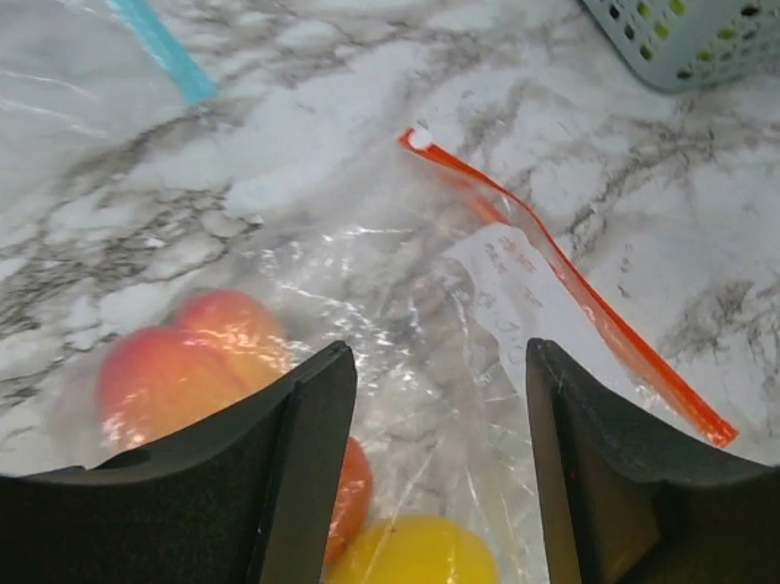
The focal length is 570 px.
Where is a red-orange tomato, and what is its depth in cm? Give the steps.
Position in the image: (349, 489)
Opposite edges: (342, 552), (363, 449)
Apparent span = √((363 − 342)² + (552 − 449)²) = 105 px
True span ≈ 4.2 cm
Depth = focal length × true span ÷ apparent span = 570 × 4.2 ÷ 105 = 22.8 cm
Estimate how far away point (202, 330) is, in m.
0.232
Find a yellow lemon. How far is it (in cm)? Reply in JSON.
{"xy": [411, 573], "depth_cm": 21.5}
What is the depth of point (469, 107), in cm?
41.1
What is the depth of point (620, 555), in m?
0.061
